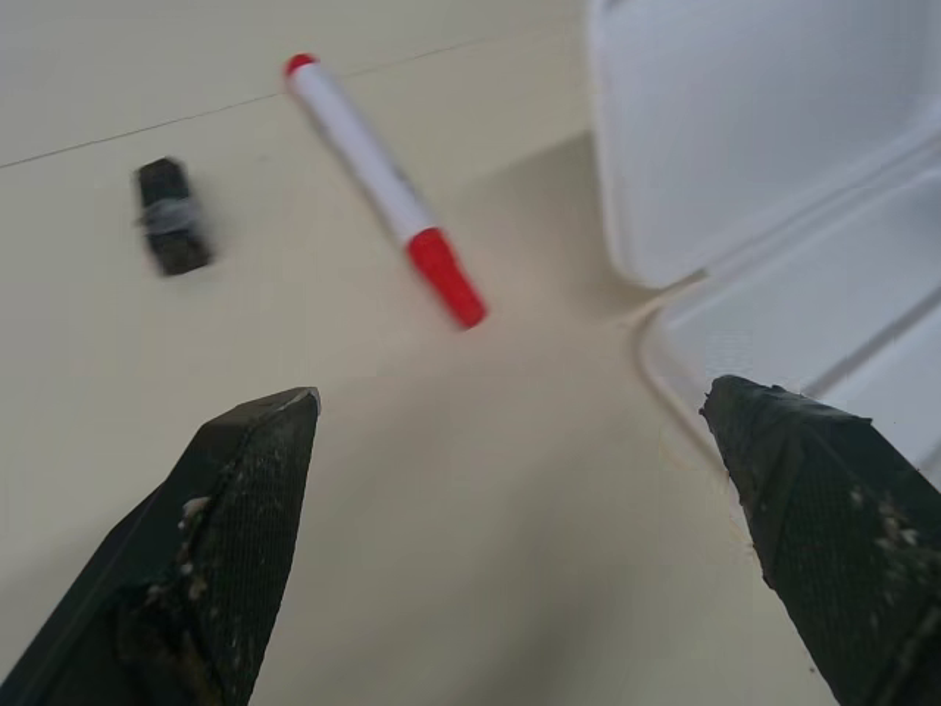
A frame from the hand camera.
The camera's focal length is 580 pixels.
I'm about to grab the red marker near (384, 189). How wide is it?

0.6 inches

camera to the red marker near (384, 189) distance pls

8.1 inches

